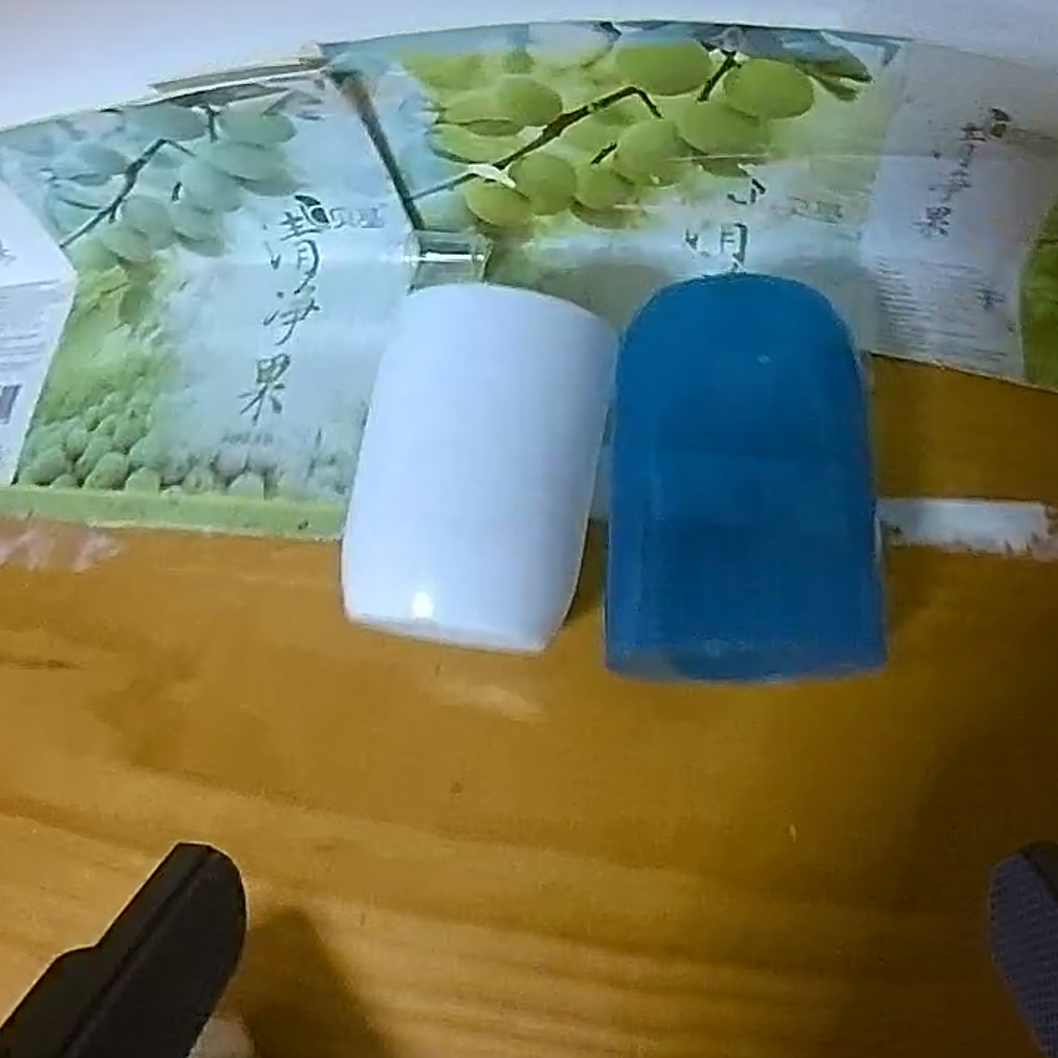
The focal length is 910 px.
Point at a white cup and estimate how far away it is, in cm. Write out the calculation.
Pixel: (495, 384)
Edges: (444, 641), (510, 289)
Span in the image = sqrt((510 - 444)**2 + (641 - 289)**2) = 358 px
True span ~ 9.1 cm
Depth = focal length * true span / span in the image = 910 * 9.1 / 358 = 23.1 cm
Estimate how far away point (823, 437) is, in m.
0.22
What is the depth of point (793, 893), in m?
0.24
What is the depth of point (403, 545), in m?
0.22
